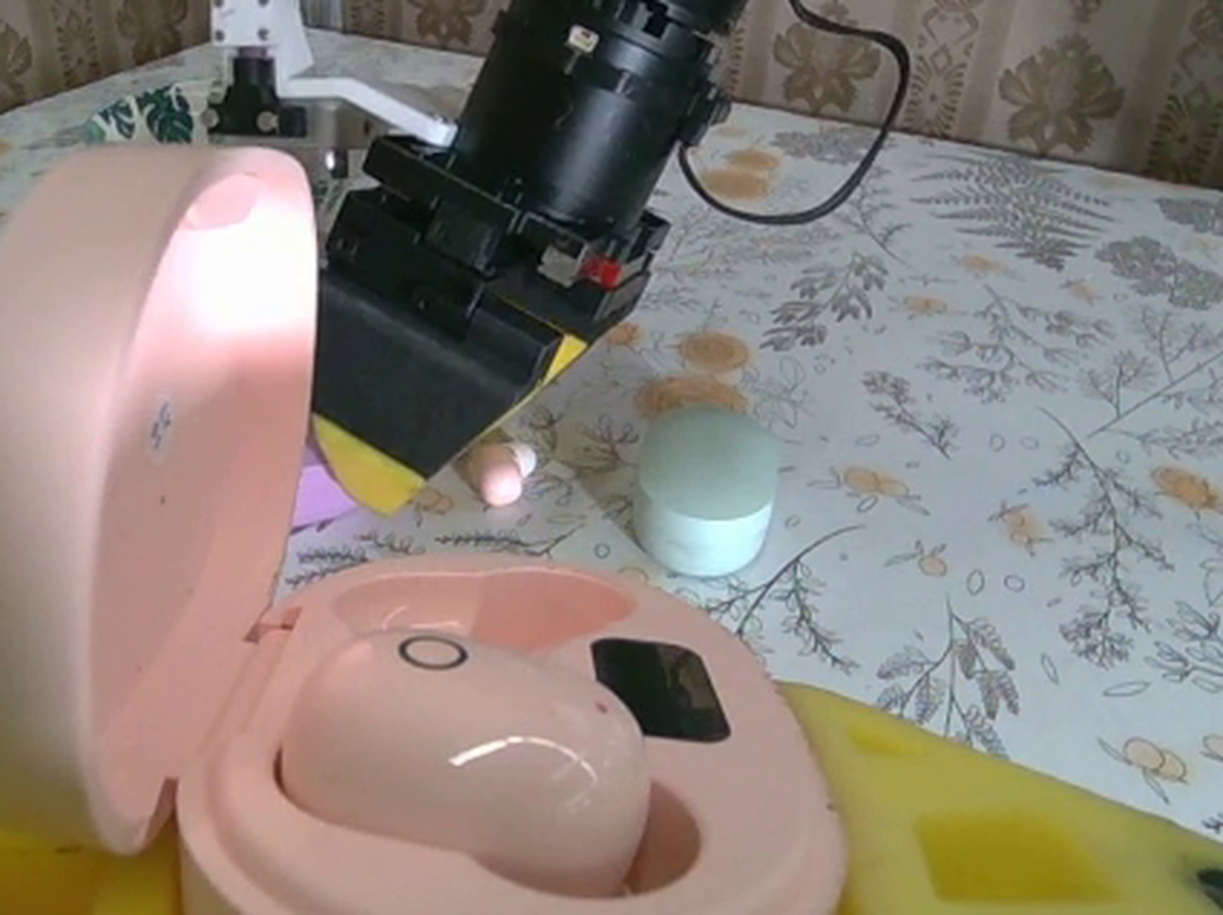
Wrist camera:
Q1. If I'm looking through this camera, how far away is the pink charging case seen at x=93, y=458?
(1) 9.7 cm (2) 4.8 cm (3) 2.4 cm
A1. 2

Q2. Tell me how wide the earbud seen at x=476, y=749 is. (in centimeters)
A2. 1.2 cm

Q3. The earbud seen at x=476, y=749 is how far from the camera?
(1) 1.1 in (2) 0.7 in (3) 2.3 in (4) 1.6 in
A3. 3

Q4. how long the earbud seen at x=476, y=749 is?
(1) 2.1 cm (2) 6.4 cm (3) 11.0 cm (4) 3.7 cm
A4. 1

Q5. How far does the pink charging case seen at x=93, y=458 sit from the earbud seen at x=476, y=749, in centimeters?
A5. 2.6 cm

